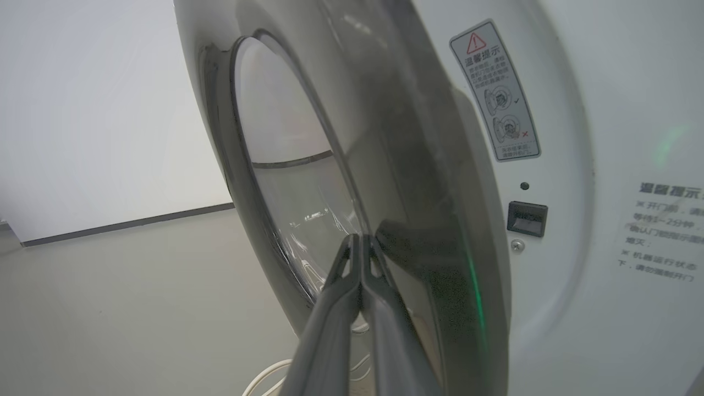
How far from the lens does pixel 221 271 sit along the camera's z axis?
40.00 inches

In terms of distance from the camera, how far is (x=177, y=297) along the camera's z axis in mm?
896

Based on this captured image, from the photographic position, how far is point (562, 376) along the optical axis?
15.9 centimetres

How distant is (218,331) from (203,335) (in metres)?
0.043

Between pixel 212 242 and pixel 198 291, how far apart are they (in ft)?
1.248

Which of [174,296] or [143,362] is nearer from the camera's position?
[143,362]

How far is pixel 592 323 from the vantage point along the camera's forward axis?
0.136m

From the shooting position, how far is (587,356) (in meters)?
0.144

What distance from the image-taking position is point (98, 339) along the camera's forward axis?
0.749 metres

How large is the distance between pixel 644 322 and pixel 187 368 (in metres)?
0.831

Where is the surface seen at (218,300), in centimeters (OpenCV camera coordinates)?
(-44.1, 33.4, 86.5)

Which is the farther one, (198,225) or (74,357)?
(198,225)

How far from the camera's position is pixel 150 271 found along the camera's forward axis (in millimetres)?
1055

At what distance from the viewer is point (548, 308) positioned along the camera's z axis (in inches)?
6.10

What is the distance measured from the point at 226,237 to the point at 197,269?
249mm

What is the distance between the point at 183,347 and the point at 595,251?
89.3 cm

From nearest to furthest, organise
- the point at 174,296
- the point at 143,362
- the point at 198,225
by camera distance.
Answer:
the point at 143,362, the point at 174,296, the point at 198,225

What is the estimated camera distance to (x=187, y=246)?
1.239 m

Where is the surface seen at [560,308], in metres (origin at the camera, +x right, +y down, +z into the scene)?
(0.116, 0.062, 0.149)

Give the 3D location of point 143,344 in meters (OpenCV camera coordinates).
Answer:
(-0.595, 0.412, 0.730)

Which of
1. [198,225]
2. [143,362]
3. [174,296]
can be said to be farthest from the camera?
[198,225]
